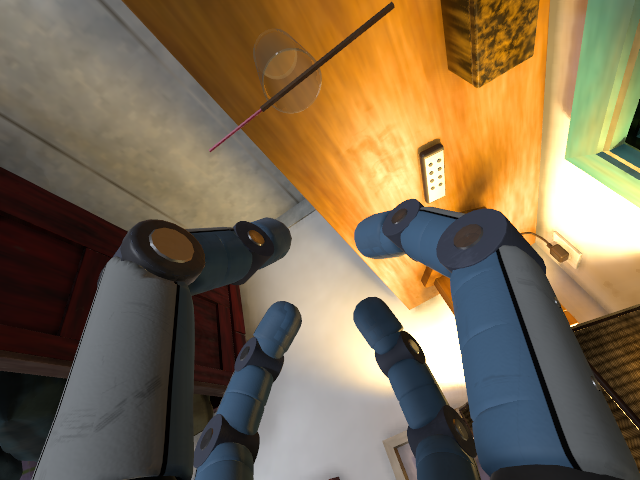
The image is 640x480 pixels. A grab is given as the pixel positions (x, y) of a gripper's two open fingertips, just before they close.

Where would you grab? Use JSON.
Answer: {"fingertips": [[416, 182], [446, 167]]}

